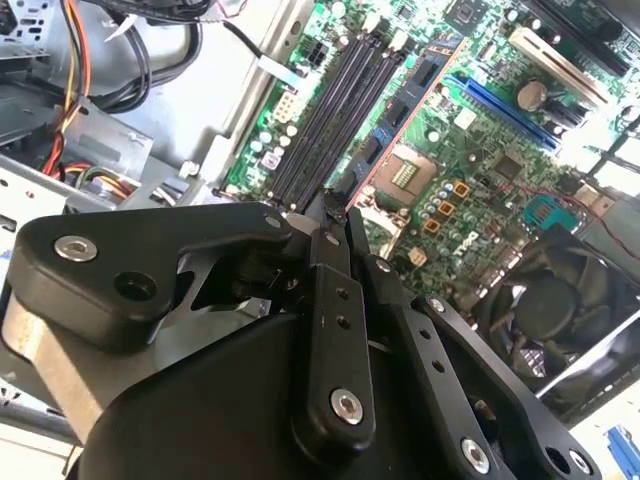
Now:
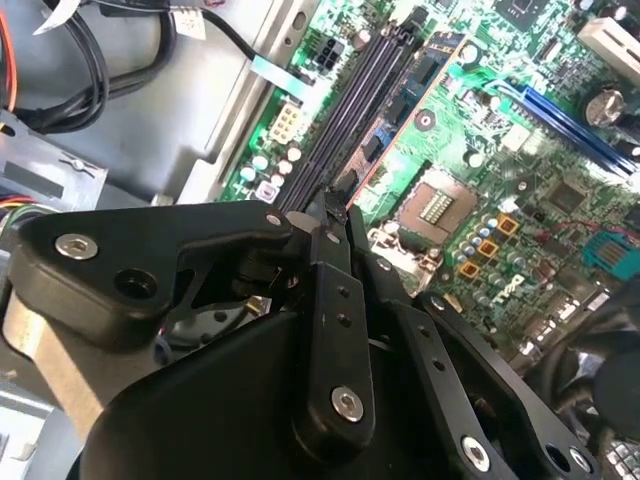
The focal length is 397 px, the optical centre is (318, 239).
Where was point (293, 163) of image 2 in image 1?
[291, 138]
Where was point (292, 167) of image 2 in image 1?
[290, 141]
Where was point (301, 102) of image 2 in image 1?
[297, 90]
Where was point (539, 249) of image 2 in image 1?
[489, 210]
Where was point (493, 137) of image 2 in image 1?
[447, 118]
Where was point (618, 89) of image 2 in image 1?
[541, 81]
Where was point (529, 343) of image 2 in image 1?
[484, 289]
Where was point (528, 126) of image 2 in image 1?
[474, 109]
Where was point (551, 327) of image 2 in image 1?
[501, 275]
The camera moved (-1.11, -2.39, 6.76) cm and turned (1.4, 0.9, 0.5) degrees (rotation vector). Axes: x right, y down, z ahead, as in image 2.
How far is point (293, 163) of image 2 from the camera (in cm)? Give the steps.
Same point in image 1: (291, 138)
Lens distortion: small
Corrected for the turn = (291, 138) rotated by (-1.4, -0.9, -0.5) degrees = (284, 148)
Disparity in y = 148 − 163 = -15 px
Pixels from centre = 148 − 239 = -91 px
Depth = (focal length × move down − pixels from centre × move ahead) / disparity = (397 × (-2.39) − (-91) × 6.76) / (-15) = (-948.83 − (-615.16)) / (-15) = -333.67 / (-15) = 22.2 cm
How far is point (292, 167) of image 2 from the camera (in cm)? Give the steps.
Same point in image 1: (290, 141)
Lens distortion: small
Corrected for the turn = (290, 141) rotated by (-1.4, -0.9, -0.5) degrees = (283, 151)
Disparity in y = 151 − 167 = -16 px
Pixels from centre = 151 − 239 = -88 px
Depth = (focal length × move down − pixels from centre × move ahead) / disparity = (397 × (-2.39) − (-88) × 6.76) / (-16) = (-948.83 − (-594.88)) / (-16) = -353.95 / (-16) = 22.1 cm
